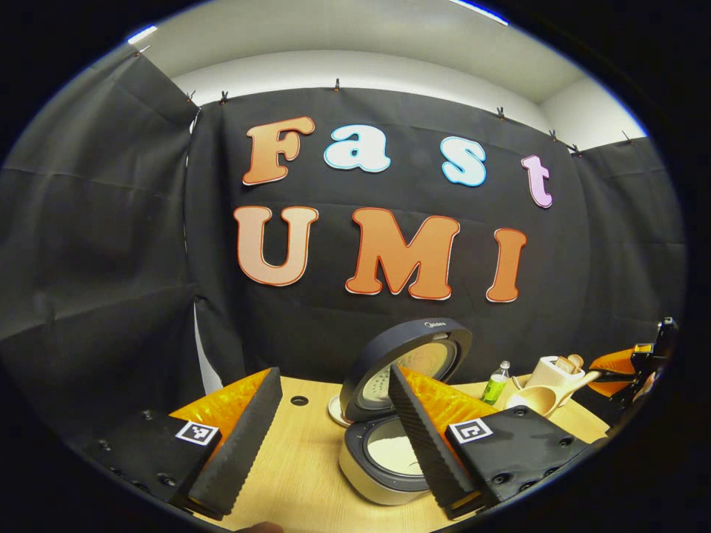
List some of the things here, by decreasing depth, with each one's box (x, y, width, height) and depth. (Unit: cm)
black curtain: [186, 89, 404, 294]; 83.7 cm
orange letter: [233, 206, 85, 80]; 81.7 cm
orange letter: [242, 116, 73, 69]; 76.5 cm
orange letter: [345, 208, 115, 92]; 74.5 cm
blue letter: [324, 125, 67, 47]; 73.6 cm
orange letter: [486, 229, 41, 74]; 71.8 cm
blue letter: [441, 137, 45, 50]; 69.4 cm
green bottle: [481, 361, 29, 44]; 49.9 cm

